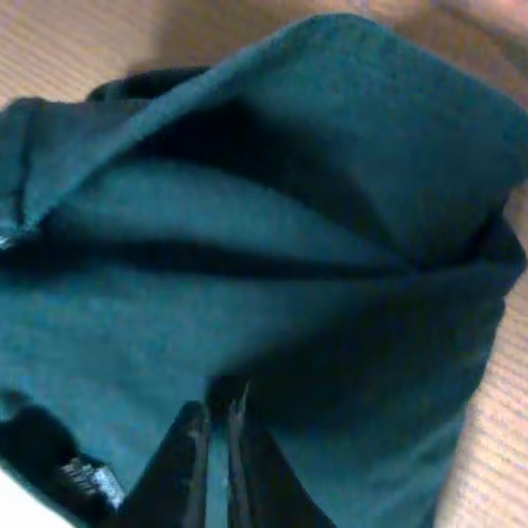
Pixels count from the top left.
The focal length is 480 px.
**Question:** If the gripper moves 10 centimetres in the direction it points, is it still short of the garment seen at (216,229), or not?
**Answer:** No

